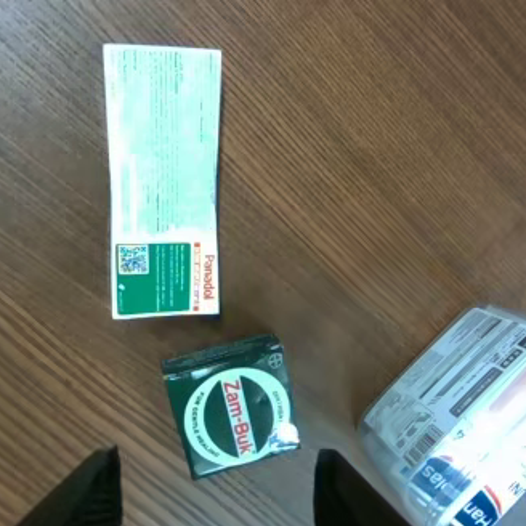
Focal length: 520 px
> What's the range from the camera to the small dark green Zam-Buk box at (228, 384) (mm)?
260
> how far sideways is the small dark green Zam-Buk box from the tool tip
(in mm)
right 4
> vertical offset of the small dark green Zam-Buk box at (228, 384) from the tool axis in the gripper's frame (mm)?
down 84
